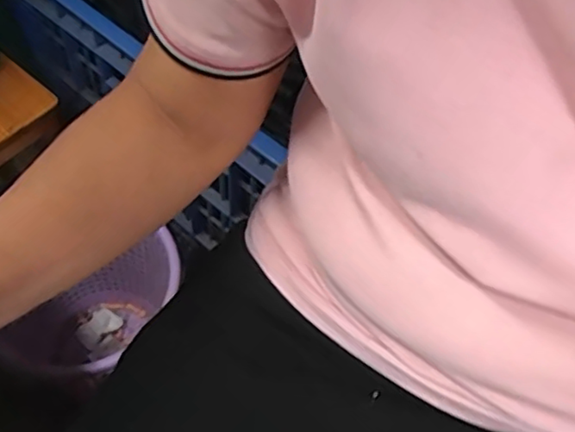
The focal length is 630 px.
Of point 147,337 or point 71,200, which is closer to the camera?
point 71,200

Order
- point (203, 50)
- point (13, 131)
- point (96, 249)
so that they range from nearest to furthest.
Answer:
1. point (203, 50)
2. point (96, 249)
3. point (13, 131)

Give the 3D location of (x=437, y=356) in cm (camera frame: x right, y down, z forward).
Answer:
(7.2, 6.9, 31.9)

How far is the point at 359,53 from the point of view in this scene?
22.6 centimetres

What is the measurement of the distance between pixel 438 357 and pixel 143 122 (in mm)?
201

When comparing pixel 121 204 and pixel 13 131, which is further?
pixel 13 131

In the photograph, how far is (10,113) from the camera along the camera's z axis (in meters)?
0.796

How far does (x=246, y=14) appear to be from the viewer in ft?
0.930

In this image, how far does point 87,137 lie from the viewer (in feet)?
1.162

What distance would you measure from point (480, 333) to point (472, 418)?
0.259ft

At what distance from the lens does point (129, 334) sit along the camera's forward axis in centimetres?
105.1

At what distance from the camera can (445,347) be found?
312 mm

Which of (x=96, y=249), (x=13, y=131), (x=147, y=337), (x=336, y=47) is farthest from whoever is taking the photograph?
(x=13, y=131)

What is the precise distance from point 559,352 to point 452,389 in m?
0.063

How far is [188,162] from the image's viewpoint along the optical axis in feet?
1.211

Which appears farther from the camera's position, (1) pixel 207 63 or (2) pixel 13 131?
(2) pixel 13 131

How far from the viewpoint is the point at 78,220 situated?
1.073 feet

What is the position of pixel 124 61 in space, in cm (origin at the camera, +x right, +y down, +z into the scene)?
(-21.9, -20.7, 83.5)

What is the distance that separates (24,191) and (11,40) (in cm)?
66.6

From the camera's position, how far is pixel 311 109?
37.7 cm

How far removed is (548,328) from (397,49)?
14.0 cm

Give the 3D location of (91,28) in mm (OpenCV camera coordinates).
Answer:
(-267, -256, 847)

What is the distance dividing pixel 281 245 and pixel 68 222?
14.2cm
